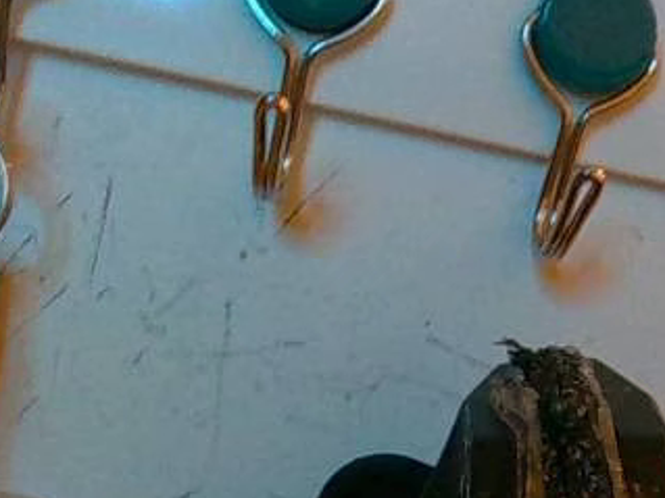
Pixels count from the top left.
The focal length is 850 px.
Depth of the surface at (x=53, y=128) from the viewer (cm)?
about 13.6 cm
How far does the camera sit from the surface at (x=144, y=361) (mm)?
about 136 mm
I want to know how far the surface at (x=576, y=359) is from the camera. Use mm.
about 91 mm
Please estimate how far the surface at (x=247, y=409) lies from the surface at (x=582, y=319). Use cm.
about 5.5 cm
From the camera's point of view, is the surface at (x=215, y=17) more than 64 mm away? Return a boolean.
true
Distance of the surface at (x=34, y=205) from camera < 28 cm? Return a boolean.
true
